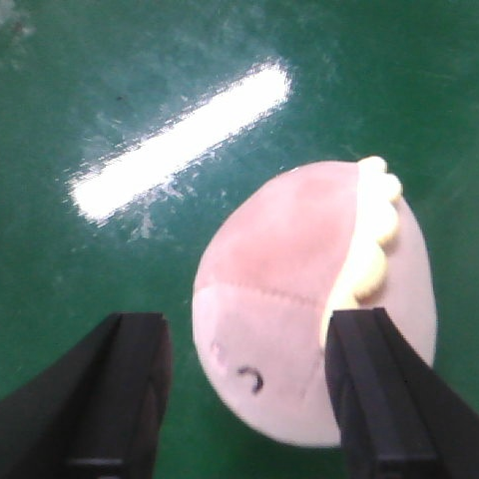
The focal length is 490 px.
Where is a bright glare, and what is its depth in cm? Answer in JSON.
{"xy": [182, 140], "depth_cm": 23.6}
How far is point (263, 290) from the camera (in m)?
0.14
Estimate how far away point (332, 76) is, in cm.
24.5
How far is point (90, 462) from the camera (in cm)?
7.3
